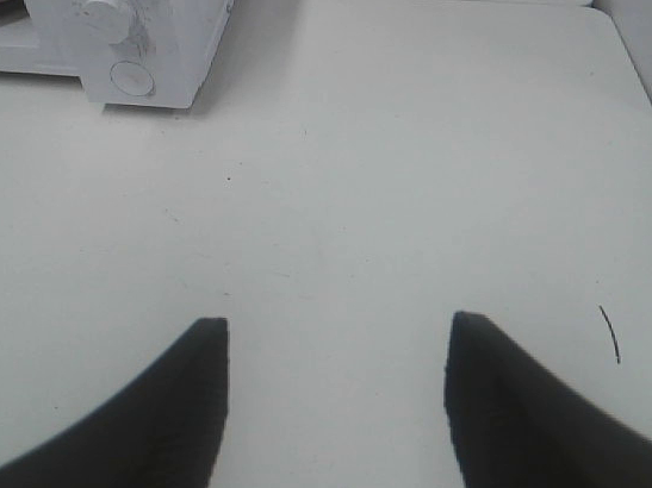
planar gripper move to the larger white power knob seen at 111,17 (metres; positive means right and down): (-0.159, -0.043)
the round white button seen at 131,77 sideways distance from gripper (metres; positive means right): -0.164
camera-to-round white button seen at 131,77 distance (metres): 0.504
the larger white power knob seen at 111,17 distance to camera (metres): 0.443
